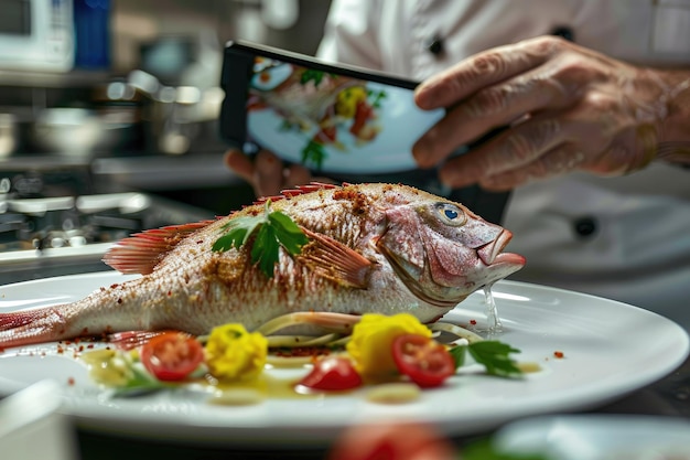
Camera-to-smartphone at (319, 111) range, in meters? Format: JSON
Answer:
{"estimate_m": 0.795}
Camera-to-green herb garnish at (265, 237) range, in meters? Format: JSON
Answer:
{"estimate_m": 0.596}
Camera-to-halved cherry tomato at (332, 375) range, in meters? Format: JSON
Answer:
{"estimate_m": 0.507}
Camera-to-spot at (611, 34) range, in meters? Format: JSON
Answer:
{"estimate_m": 0.945}
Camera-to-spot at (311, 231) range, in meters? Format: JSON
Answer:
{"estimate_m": 0.614}
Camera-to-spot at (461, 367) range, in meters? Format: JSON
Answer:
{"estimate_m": 0.536}
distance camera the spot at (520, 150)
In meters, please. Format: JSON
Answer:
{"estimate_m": 0.775}
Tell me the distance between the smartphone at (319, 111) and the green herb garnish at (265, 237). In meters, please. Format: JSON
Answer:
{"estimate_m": 0.214}
